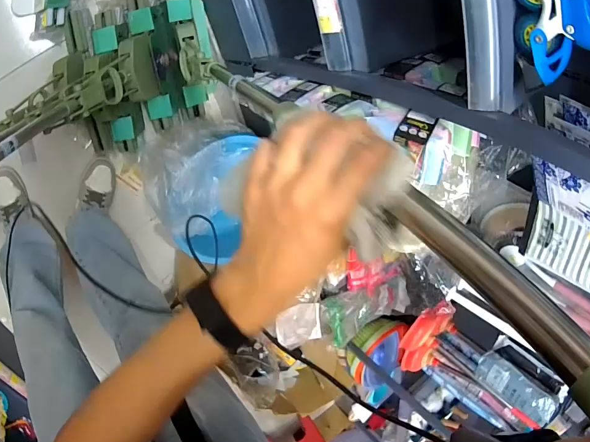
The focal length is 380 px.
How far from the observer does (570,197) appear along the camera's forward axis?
0.458m

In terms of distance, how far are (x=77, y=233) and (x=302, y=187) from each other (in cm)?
79.7

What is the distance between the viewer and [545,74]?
1.258ft

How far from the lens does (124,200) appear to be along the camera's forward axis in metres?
1.208

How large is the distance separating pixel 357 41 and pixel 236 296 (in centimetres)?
53.0

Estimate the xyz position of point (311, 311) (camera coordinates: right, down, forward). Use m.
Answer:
(0.060, 0.327, 1.334)

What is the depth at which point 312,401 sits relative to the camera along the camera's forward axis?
159.4 cm

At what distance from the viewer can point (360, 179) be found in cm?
24.4

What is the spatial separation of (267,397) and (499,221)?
1.108m

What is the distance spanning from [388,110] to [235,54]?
0.546 metres

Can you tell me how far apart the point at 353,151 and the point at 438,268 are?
0.797 m

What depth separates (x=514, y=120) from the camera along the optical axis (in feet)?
1.345

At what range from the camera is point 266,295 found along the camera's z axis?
0.282 m

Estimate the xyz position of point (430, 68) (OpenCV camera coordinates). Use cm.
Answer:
(26.3, -29.8, 65.7)

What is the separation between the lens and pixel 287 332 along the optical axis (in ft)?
4.311

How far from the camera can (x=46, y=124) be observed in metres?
0.537

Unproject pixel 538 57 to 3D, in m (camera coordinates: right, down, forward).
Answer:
(0.310, -0.212, 0.375)
